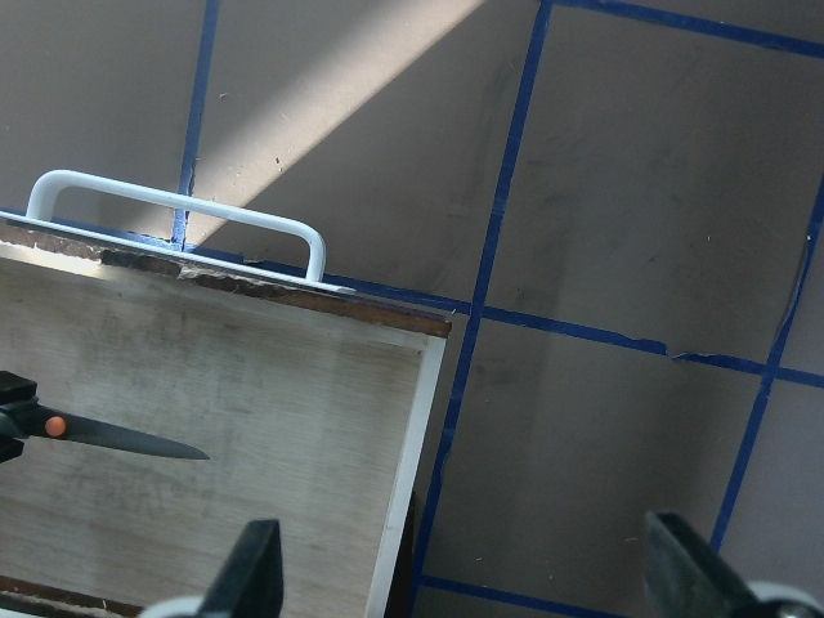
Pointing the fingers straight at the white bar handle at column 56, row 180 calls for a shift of 21 centimeters to the left and 11 centimeters up.
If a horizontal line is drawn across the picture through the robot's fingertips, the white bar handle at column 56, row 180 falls above it.
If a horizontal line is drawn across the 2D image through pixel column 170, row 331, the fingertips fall below it.
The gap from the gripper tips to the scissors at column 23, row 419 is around 25 centimeters.
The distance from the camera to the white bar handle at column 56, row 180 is 32 centimeters.
